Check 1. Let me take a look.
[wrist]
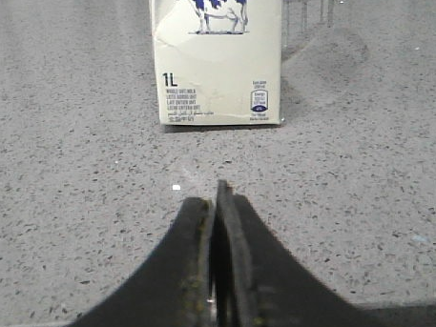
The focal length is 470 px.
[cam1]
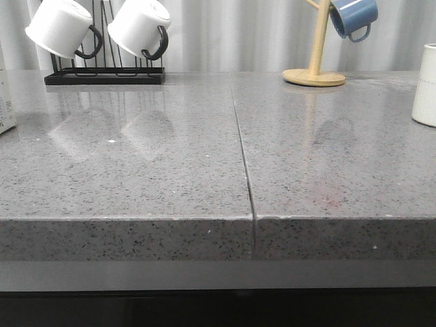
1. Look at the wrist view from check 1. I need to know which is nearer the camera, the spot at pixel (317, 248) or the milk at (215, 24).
The spot at pixel (317, 248) is nearer.
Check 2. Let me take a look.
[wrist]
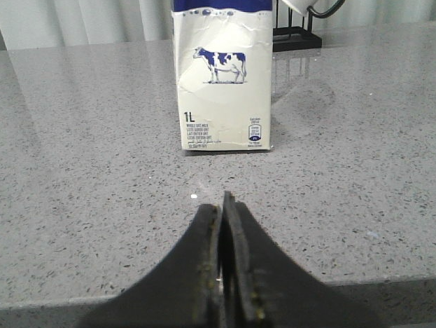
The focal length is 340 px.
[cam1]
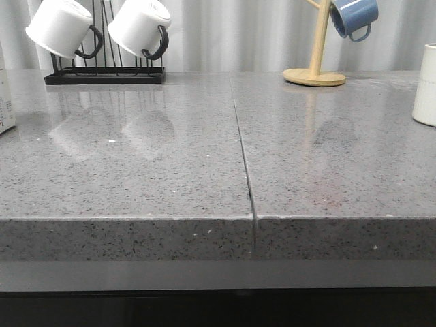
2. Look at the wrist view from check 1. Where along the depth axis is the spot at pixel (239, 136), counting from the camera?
Its depth is about 0.283 m.
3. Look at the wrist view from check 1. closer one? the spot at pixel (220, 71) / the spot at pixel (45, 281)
The spot at pixel (45, 281) is closer.
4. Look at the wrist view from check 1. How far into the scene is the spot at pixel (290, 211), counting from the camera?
The camera is 0.223 m from the spot at pixel (290, 211).
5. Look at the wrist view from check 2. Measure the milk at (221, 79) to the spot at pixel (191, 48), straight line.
Just about 0.031 m.
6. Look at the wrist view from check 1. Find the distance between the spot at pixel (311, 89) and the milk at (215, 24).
0.108 m or so.
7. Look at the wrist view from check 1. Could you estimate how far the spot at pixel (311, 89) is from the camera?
Roughly 0.332 m from the viewpoint.
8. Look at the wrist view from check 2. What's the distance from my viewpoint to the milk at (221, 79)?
Estimated at 0.255 m.
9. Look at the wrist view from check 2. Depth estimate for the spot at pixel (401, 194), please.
Approximately 0.230 m.
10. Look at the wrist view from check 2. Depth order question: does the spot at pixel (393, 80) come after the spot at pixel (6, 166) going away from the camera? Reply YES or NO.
YES
